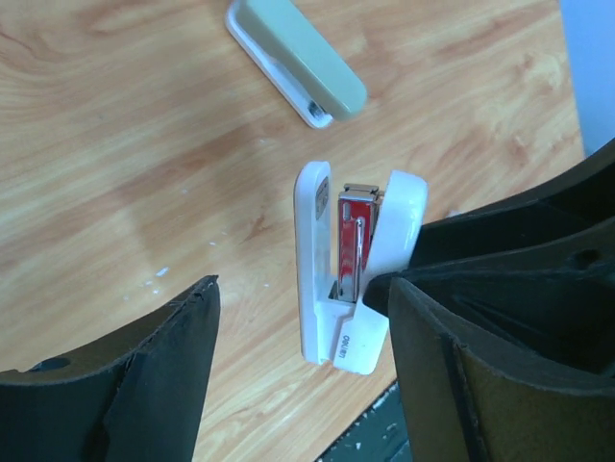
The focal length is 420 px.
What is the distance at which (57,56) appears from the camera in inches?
9.01

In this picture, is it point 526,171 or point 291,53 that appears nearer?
point 291,53

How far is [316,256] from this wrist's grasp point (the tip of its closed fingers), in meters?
0.03

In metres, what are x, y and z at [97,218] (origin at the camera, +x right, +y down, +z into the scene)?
(-0.125, -0.008, 0.246)

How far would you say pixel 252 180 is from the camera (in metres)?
0.30

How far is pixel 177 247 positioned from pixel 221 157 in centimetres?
6.9

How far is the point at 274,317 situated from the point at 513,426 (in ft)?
0.88

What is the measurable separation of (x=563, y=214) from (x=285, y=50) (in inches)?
7.40

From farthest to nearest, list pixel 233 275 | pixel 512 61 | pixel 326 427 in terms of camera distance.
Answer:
pixel 512 61 > pixel 326 427 > pixel 233 275

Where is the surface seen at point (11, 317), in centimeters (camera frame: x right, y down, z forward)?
(-16.2, 4.7, 22.5)

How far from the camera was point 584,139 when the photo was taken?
0.64m

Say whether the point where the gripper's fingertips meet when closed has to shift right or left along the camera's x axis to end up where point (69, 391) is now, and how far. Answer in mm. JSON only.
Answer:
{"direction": "left", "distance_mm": 29}

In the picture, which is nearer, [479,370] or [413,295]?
[479,370]

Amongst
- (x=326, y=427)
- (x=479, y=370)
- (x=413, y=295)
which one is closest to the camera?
(x=479, y=370)

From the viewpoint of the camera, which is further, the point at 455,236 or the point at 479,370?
the point at 455,236

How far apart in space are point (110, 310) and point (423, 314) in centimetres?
21.2

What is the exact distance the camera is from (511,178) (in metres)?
0.49

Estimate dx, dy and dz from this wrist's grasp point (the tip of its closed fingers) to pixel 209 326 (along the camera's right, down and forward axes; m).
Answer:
(-0.029, 0.011, -0.019)

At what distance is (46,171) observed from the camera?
230mm

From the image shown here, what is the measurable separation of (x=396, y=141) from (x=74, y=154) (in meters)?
0.26

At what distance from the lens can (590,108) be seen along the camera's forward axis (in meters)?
0.61

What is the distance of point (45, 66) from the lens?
0.23 m

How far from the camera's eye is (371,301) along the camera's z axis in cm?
17.1

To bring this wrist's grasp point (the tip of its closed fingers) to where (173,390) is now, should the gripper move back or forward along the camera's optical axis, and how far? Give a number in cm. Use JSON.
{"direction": "back", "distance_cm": 5.4}

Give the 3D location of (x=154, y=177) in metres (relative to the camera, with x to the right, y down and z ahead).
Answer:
(-0.097, -0.034, 0.263)

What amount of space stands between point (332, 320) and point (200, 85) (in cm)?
18.1

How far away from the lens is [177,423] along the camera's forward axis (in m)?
0.10
